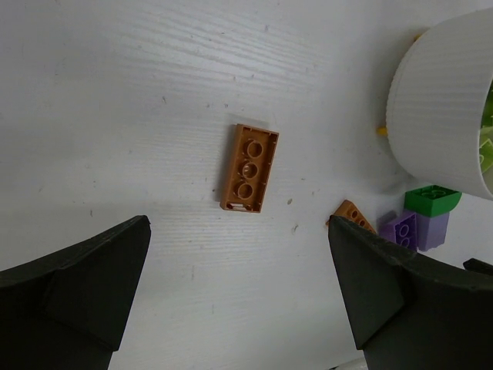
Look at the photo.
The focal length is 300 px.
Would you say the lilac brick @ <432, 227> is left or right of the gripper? right
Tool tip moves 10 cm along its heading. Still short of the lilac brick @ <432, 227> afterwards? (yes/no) no
